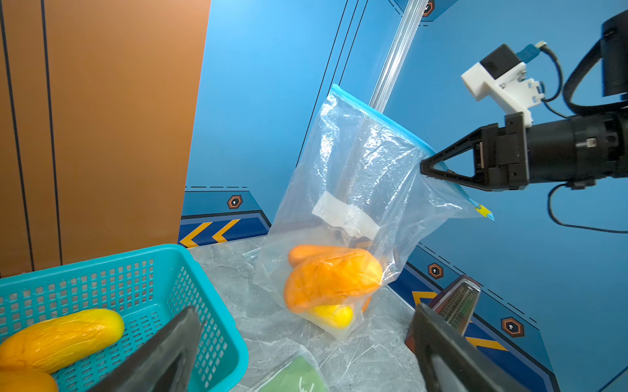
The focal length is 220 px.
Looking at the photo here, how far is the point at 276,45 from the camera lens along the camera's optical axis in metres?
0.50

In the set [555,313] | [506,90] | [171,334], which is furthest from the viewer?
[555,313]

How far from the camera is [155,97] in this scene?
1.337 feet

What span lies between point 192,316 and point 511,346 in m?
0.81

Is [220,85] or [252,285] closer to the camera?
[220,85]

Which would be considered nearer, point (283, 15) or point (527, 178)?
point (527, 178)

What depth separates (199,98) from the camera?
455 millimetres

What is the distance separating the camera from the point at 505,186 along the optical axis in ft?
0.71

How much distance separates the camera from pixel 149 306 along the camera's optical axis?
40.2 centimetres

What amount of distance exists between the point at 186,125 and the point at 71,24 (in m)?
0.20

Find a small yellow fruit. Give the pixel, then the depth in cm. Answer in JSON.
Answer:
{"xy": [331, 316], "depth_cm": 38.0}

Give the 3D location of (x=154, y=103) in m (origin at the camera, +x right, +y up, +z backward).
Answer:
(-0.286, 0.155, -0.411)

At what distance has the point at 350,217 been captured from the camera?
33.5 centimetres

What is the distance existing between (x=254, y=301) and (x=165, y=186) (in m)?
0.31

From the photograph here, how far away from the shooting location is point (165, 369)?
0.232ft

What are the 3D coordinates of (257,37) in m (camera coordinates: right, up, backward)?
(-0.107, 0.312, -0.472)

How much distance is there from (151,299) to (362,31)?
80.3 centimetres

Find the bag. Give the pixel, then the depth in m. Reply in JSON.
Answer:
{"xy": [357, 176], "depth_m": 0.324}

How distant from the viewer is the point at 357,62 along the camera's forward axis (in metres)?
0.68
